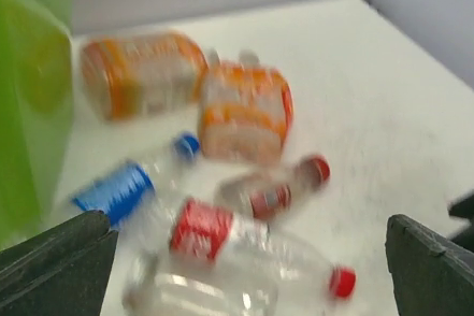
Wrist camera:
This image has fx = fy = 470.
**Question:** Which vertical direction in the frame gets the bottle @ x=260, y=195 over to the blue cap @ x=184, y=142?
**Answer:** up

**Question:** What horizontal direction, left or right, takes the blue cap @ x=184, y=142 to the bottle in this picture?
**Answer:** right

